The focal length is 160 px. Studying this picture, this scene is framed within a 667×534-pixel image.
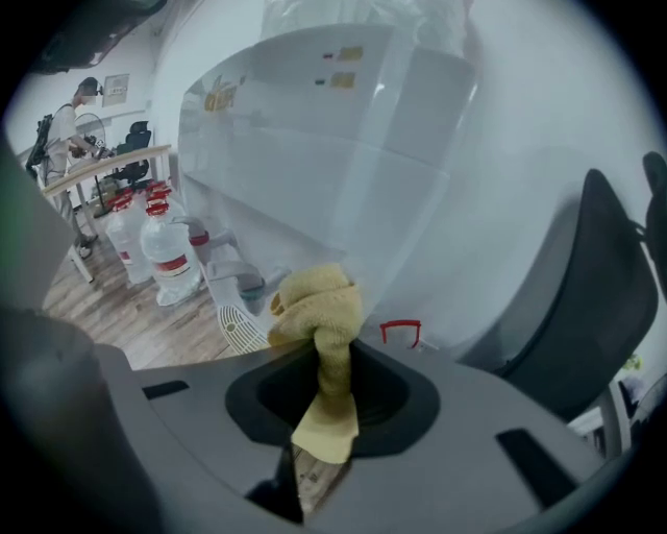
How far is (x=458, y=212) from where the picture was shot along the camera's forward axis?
0.226m

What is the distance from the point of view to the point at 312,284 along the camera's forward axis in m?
0.102

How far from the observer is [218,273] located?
0.097 meters

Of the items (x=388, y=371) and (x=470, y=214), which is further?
(x=470, y=214)

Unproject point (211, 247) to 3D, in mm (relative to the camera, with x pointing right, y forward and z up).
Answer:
(-156, 165, 21)

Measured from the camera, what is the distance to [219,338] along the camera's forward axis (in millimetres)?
597

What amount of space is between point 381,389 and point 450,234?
0.283 metres

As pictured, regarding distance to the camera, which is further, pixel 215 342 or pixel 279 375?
pixel 215 342

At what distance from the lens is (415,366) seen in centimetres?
6.3

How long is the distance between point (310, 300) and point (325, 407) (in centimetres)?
8.2

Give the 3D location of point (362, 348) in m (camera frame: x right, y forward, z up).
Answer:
(0.015, 0.085, -0.049)

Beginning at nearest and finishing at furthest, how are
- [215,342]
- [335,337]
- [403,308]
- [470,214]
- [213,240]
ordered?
[335,337], [213,240], [470,214], [403,308], [215,342]

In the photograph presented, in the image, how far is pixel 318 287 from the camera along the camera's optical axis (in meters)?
0.102

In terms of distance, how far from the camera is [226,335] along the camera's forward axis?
0.265 meters

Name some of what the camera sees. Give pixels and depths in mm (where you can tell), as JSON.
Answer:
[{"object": "yellow cloth", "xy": [318, 301], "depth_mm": 97}, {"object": "water dispenser", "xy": [344, 155]}, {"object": "office chair", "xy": [583, 301]}]

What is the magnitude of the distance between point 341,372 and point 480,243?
31.7cm

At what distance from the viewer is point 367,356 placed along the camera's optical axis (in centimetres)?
7.9

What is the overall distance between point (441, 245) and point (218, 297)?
1.524 ft
